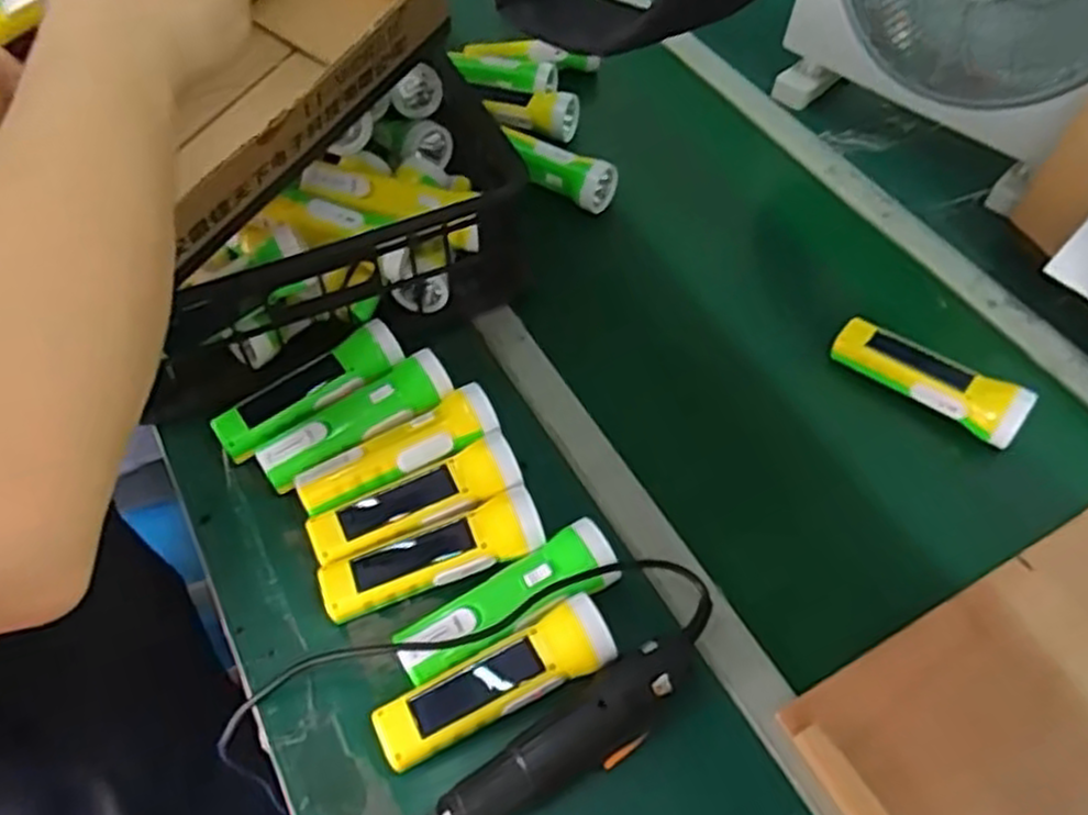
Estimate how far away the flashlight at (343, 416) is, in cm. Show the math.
Edge pixels: (264, 475), (444, 366)
Physical span: about 17.8 cm
Apparent span = sqrt((444 - 264)^2 + (475 - 366)^2) = 210 px
Focal length: about 810 px
Distance = focal length * physical span / apparent span = 810 * 17.8 / 210 = 68.7 cm
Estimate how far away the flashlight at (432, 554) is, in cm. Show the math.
Edge pixels: (322, 602), (538, 512)
Physical span: about 17.7 cm
Apparent span = sqrt((538 - 322)^2 + (602 - 512)^2) = 234 px
Distance = focal length * physical span / apparent span = 810 * 17.7 / 234 = 61.3 cm
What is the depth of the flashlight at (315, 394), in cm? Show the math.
Edge pixels: (220, 444), (394, 336)
Physical span: about 17.7 cm
Apparent span = sqrt((394 - 220)^2 + (444 - 336)^2) = 205 px
Distance = focal length * physical span / apparent span = 810 * 17.7 / 205 = 69.9 cm
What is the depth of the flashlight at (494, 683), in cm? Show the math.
Edge pixels: (378, 740), (605, 620)
Physical span: about 17.9 cm
Apparent span = sqrt((605 - 378)^2 + (740 - 620)^2) = 257 px
Distance = focal length * physical span / apparent span = 810 * 17.9 / 257 = 56.4 cm
